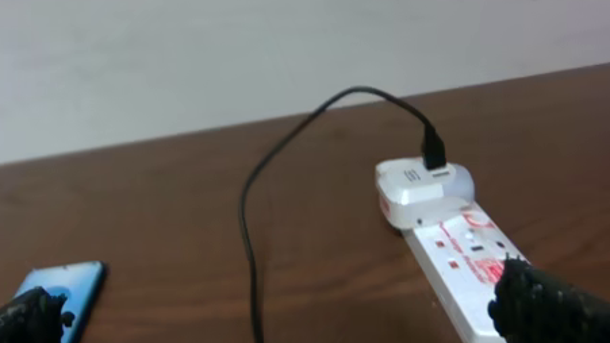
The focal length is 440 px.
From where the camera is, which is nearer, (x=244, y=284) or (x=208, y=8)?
(x=244, y=284)

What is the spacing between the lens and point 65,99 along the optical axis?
568 mm

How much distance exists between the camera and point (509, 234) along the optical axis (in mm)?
374

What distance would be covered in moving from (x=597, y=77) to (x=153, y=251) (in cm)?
60.7

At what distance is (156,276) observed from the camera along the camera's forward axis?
370mm

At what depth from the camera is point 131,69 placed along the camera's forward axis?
56.1 centimetres

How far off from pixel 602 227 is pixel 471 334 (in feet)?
0.568

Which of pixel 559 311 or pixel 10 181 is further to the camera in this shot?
pixel 10 181

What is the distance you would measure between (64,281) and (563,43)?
0.673 meters

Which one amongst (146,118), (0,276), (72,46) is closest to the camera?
(0,276)

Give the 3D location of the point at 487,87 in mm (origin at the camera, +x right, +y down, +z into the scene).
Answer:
(252, -119, 637)

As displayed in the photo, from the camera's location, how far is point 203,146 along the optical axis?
1.880 feet

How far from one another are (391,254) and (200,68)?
360mm

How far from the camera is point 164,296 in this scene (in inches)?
13.73

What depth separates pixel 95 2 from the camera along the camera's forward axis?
51.4 centimetres

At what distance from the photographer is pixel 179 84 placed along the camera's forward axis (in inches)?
22.87

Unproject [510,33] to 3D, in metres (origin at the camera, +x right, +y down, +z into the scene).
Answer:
(0.273, -0.186, 0.610)

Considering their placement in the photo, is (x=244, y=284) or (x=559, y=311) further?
(x=244, y=284)

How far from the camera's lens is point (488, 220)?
359 millimetres

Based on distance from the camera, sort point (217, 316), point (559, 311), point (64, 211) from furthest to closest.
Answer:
point (64, 211)
point (217, 316)
point (559, 311)

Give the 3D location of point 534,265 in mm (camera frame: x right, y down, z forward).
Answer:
(167, 69, 342)

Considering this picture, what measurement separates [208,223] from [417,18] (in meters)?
0.380

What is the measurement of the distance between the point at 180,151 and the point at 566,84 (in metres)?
0.517
